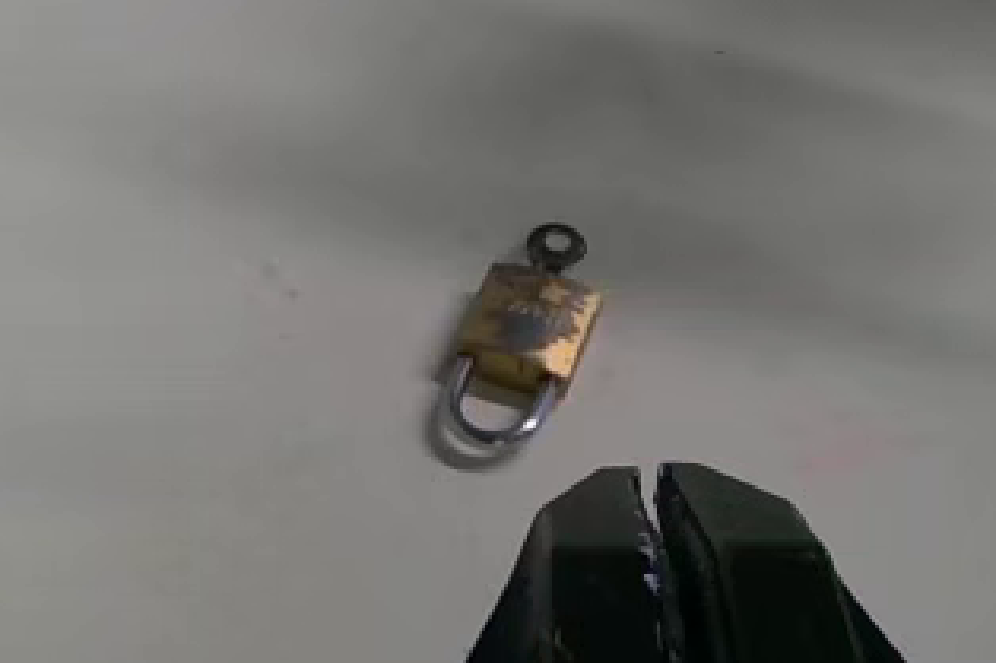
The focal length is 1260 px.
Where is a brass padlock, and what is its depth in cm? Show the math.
Pixel: (521, 334)
Edges: (471, 311), (576, 363)
Span in pixels = √((576 − 471)² + (363 − 311)²) = 117 px
Actual span ≈ 2.2 cm
Depth = focal length × actual span / span in pixels = 1260 × 2.2 / 117 = 23.7 cm
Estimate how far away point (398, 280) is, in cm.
24.2
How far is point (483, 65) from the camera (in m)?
0.283
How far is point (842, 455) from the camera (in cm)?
22.6
